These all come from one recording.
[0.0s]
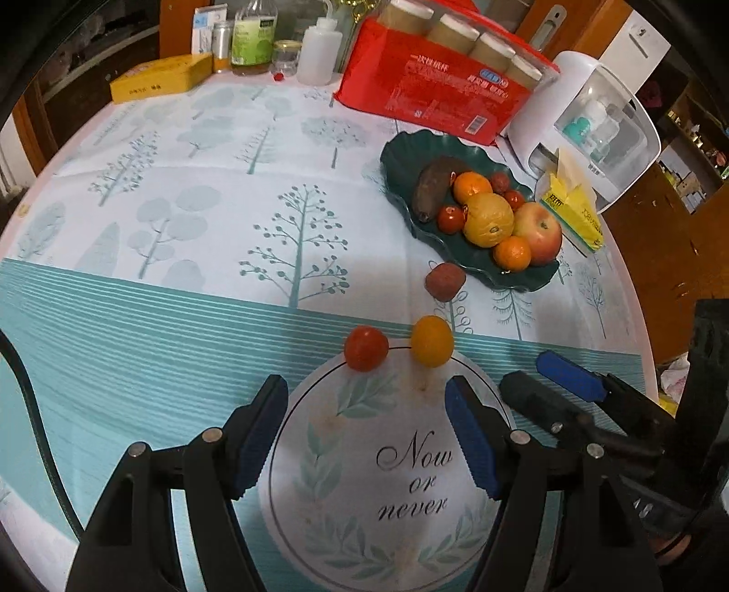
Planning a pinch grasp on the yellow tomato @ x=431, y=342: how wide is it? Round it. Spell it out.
three centimetres
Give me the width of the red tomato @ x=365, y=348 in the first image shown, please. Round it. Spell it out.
three centimetres
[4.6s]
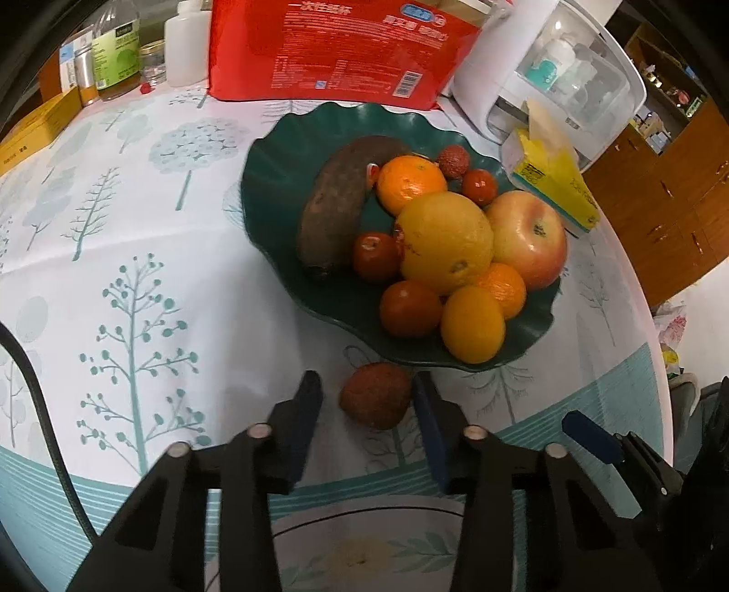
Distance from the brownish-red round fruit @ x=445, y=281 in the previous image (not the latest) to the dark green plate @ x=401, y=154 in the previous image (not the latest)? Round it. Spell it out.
seventeen centimetres
